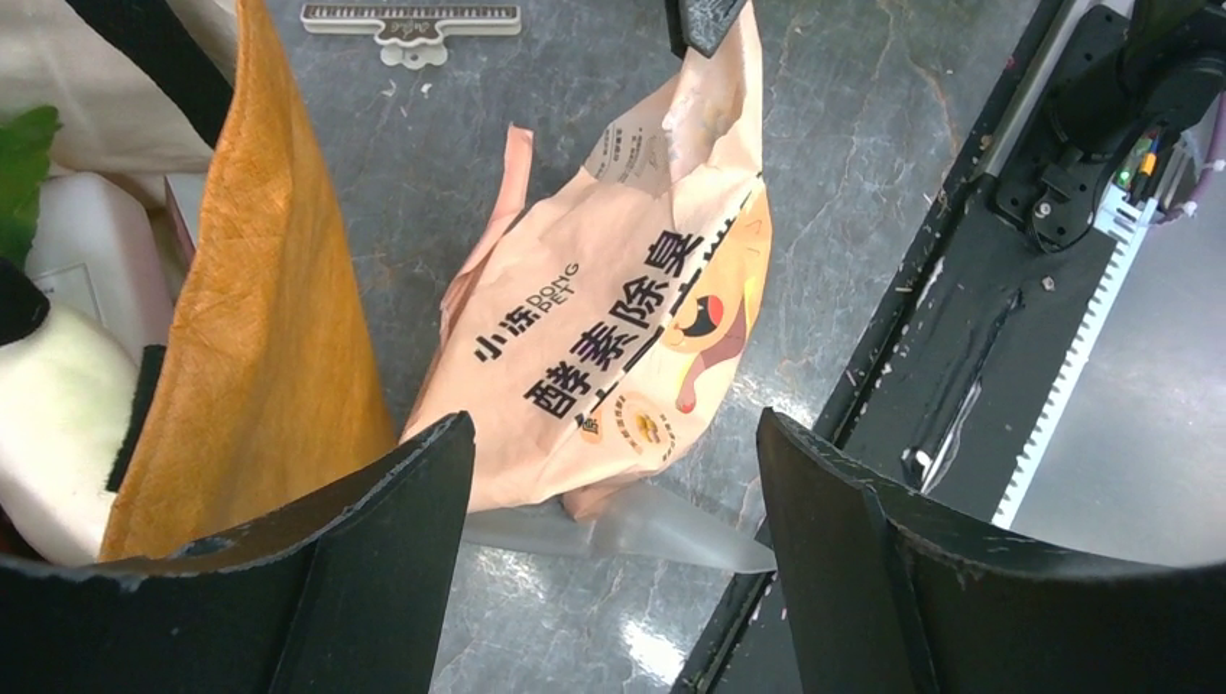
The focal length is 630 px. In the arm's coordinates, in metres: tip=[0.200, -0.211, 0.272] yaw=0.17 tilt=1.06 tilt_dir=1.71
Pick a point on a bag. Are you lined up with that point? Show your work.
Bag: at (602, 302)
Going straight down, the gripper lands at: (599, 443)
Gap right in the picture ≈ 0.001 m
Gap up in the picture ≈ 0.060 m
Picture right, in the arm's axes = (cos(yaw), sin(yaw)) = (cos(0.17), sin(0.17)) = (0.986, 0.169)
Picture up, in the arm's axes = (-sin(yaw), cos(yaw)) = (-0.169, 0.986)
Move = gap right · picture right + gap up · picture up = 0.001 · (0.986, 0.169) + 0.060 · (-0.169, 0.986) = (-0.009, 0.059) m
Target = tip + move = (0.200, -0.211) + (-0.009, 0.059) = (0.191, -0.152) m
Length of the move = √((-0.009)² + 0.059²) = 0.060 m
Lined up (within 0.02 m)? 0.060 ≥ 0.02, so no
